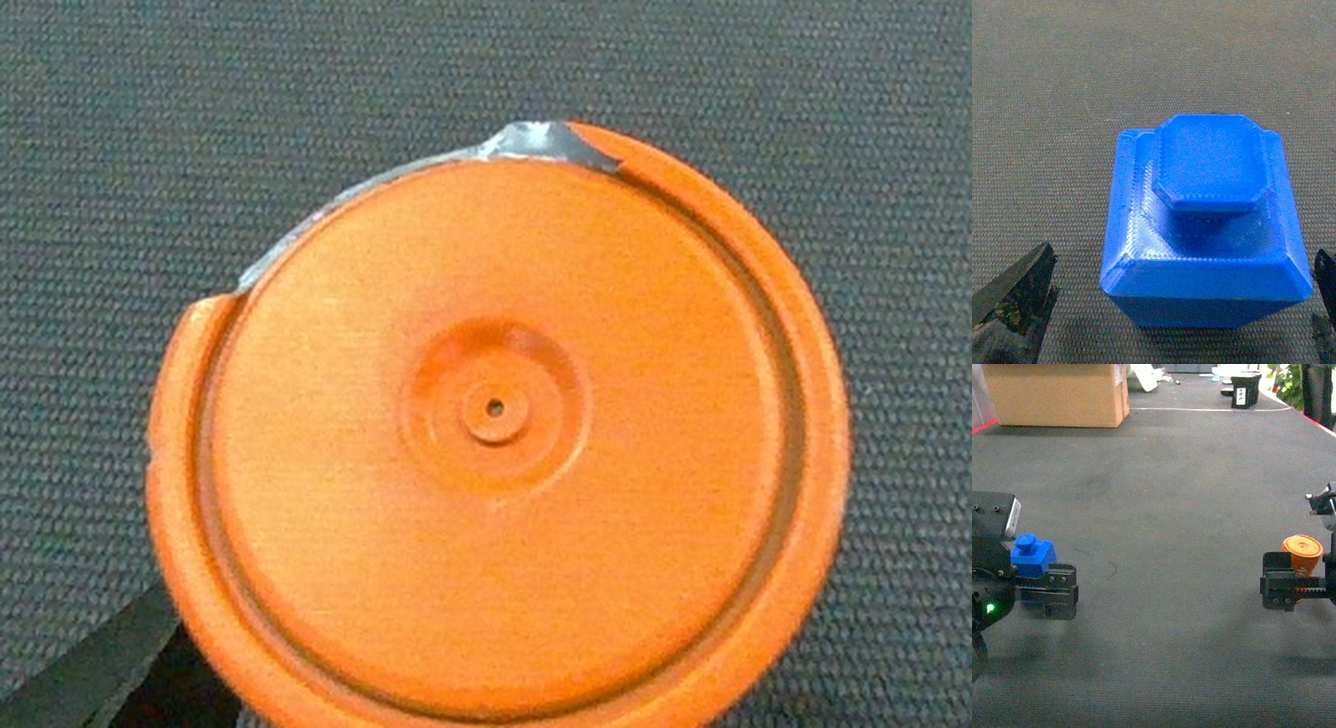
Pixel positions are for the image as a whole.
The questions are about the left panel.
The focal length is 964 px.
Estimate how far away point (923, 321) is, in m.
0.16
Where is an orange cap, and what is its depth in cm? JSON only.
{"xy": [504, 523], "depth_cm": 6.8}
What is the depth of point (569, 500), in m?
0.07
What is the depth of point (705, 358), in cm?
7.0
